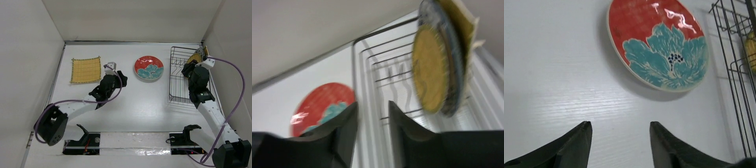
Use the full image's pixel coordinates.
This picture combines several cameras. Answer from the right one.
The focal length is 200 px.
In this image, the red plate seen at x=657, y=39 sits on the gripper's right.
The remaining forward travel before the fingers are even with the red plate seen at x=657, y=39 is 0.242 m.
